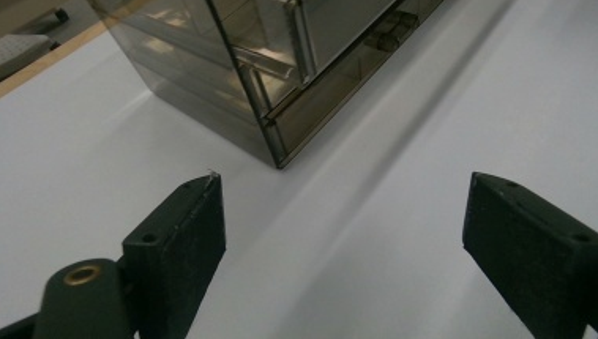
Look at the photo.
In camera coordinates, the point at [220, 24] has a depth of 12cm.
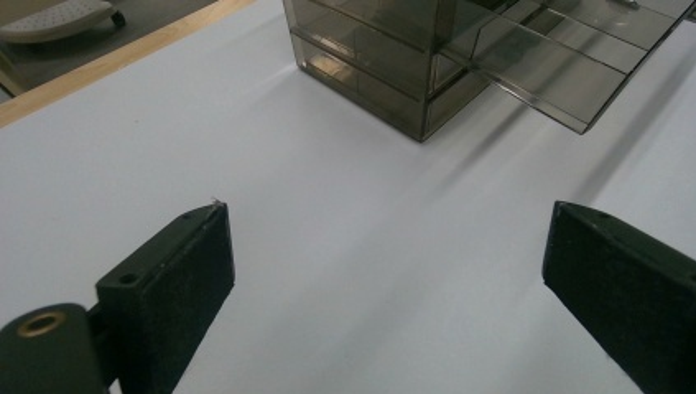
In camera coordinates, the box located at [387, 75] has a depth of 22cm.
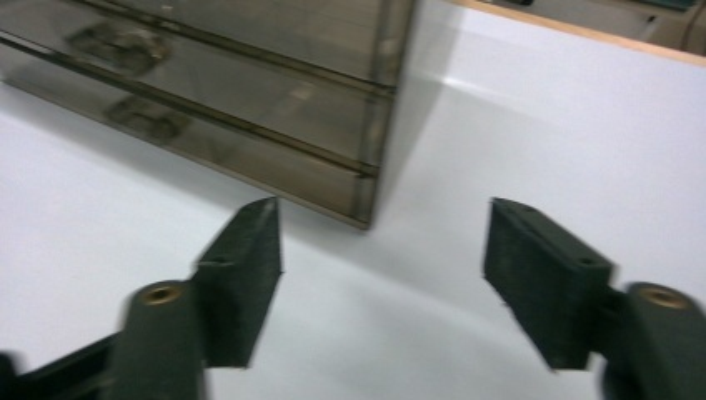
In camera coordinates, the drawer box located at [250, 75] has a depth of 13cm.
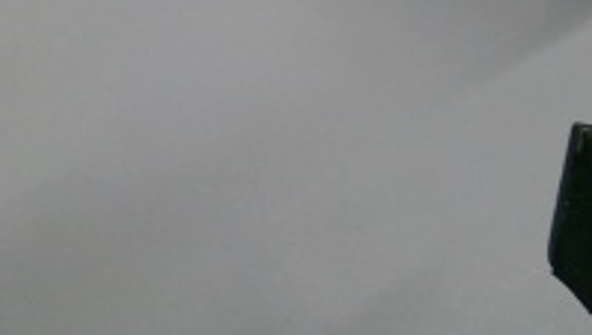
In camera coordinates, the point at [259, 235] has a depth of 17cm.
